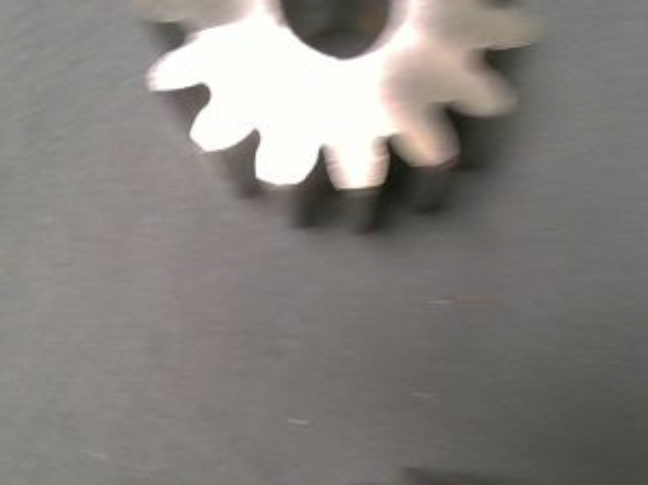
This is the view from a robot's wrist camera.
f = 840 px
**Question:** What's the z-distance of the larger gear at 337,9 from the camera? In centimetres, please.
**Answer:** 11.6 centimetres, roughly.

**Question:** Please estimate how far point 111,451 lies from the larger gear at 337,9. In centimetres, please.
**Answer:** The distance is about 7.1 centimetres.

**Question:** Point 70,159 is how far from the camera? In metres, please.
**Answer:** Point 70,159 sits about 0.128 metres away.

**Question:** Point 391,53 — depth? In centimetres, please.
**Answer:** Estimated at 9.8 centimetres.

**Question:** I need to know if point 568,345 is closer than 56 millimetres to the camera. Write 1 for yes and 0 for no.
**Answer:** 0

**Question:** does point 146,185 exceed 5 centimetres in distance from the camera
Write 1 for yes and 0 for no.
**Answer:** 1

